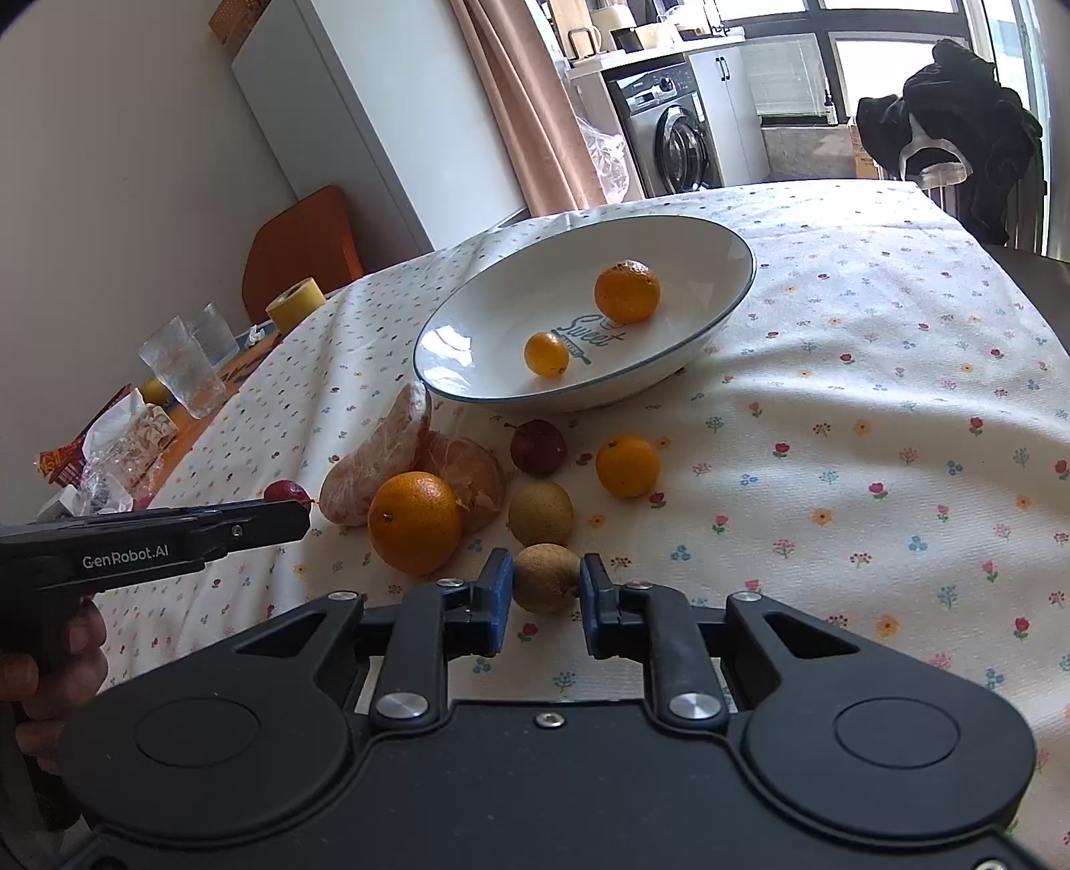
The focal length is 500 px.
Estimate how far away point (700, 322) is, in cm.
26.1
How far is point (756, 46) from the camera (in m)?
1.881
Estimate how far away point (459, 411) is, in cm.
30.0
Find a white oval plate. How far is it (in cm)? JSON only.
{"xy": [469, 349], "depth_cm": 32.5}
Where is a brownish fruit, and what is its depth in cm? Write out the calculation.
Position in the image: (536, 448)
Endpoints: (511, 439), (565, 457)
Size in pixels = √((565 - 511)² + (457 - 439)²) = 57 px
Physical size ≈ 2.7 cm
Depth = focal length · physical size / size in pixels = 500 · 2.7 / 57 = 23.7 cm
